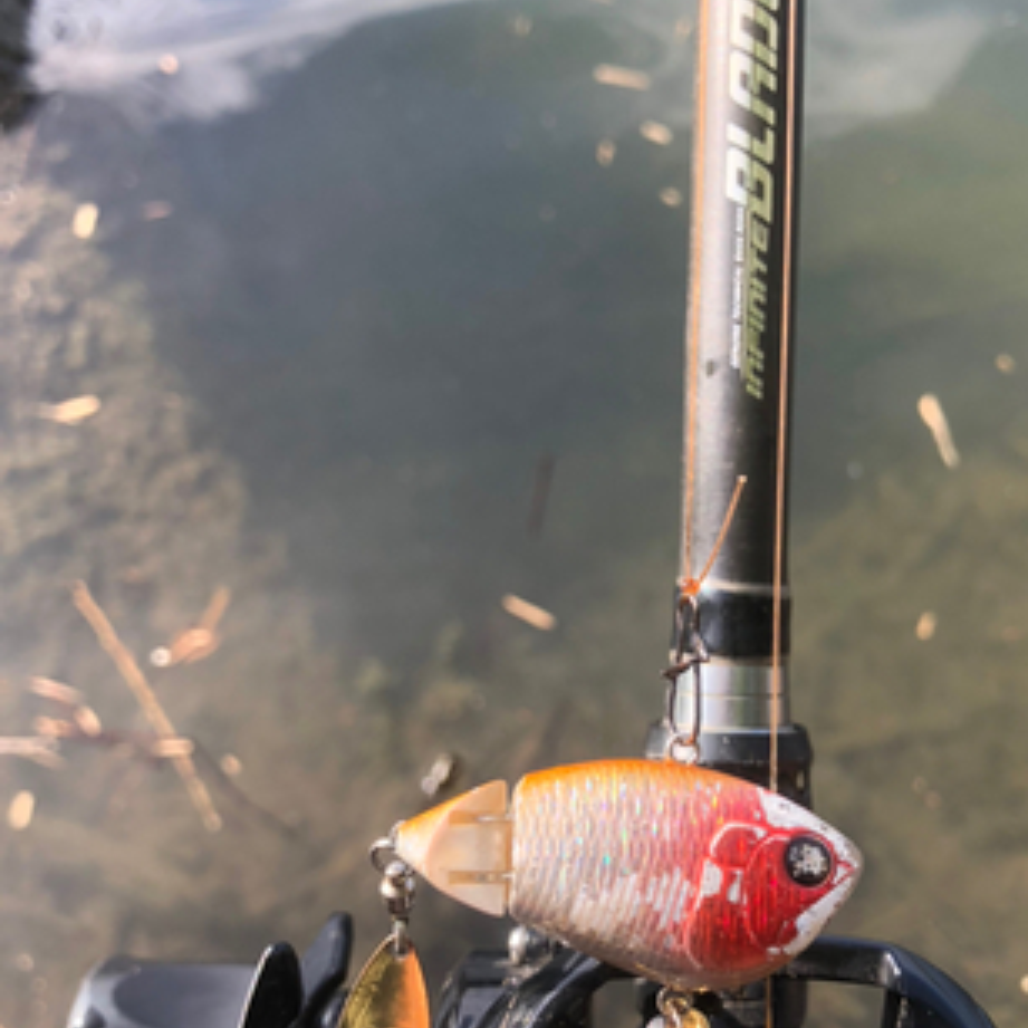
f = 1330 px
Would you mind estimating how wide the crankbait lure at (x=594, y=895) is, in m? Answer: 0.021 m.
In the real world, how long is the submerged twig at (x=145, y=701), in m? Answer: 0.052 m.
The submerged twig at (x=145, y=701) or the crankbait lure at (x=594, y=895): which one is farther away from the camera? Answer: The submerged twig.
